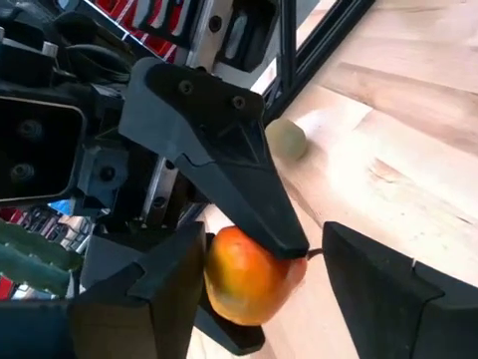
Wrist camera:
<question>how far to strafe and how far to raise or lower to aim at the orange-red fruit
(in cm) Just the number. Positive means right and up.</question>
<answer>[-0.6, -0.1]</answer>
